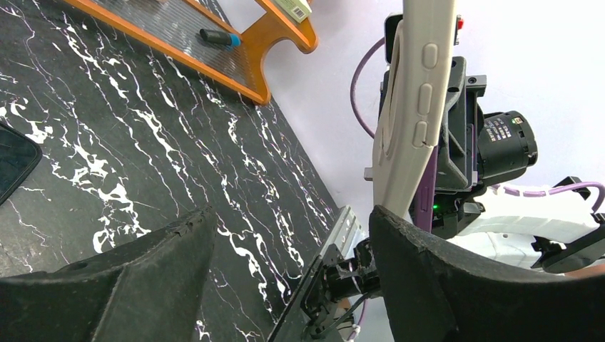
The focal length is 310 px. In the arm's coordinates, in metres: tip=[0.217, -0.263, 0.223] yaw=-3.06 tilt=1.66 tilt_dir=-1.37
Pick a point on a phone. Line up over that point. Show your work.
Phone: at (19, 149)
Where the gripper would land: (74, 319)
Error right in the picture ≈ -0.104 m
Error up in the picture ≈ 0.093 m
Picture right, in the arm's axes = (cos(yaw), sin(yaw)) = (cos(-3.06), sin(-3.06)) = (-0.997, -0.082)
Picture up, in the arm's axes = (-sin(yaw), cos(yaw)) = (0.082, -0.997)
Move = error right × picture right + error up × picture up = -0.104 × (-0.997, -0.082) + 0.093 × (0.082, -0.997) = (0.111, -0.084) m
Target = tip + move = (0.217, -0.263) + (0.111, -0.084) = (0.328, -0.347) m
Distance to move = √(0.111² + (-0.084)²) = 0.139 m
Lined up before the move (within 0.02 m)? 0.139 ≥ 0.02, so no
